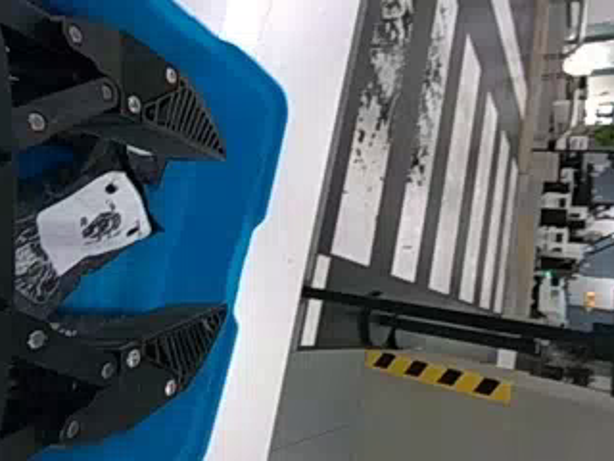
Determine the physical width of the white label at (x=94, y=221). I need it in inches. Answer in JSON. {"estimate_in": 1.7}
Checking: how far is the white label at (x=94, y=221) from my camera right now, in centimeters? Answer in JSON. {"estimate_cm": 26.8}
